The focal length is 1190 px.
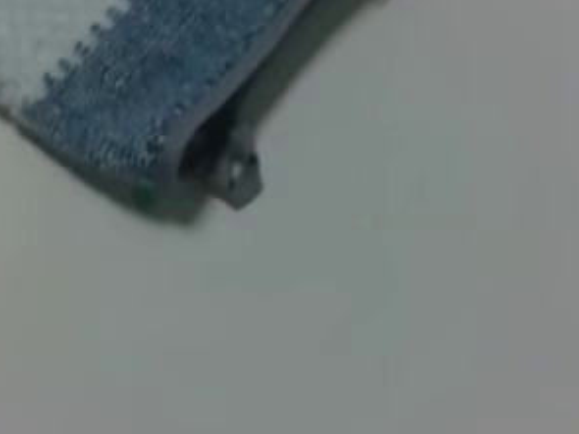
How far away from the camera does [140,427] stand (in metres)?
0.358

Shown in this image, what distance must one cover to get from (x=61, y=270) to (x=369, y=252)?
0.099m

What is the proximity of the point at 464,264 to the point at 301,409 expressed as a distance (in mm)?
73

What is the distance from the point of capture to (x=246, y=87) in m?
0.391

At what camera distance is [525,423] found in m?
0.384

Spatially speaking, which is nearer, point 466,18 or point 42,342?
point 42,342

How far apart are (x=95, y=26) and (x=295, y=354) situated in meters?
0.120

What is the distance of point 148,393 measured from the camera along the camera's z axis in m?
0.361

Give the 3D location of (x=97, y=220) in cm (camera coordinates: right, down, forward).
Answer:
(-6.0, 0.1, 37.1)

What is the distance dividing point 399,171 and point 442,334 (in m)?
0.055

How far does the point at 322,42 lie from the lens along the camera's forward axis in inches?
15.88

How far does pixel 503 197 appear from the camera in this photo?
40.2 centimetres

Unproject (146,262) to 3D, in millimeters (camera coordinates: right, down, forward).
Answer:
(-45, 14, 371)

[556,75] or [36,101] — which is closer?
[36,101]

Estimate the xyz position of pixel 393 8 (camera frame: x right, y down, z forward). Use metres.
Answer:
(0.036, -0.071, 0.412)

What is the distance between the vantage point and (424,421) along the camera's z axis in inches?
14.84

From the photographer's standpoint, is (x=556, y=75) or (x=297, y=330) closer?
(x=297, y=330)

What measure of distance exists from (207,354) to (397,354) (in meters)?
0.061

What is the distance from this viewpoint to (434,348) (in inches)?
15.10

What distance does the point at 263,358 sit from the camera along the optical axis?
0.371 m
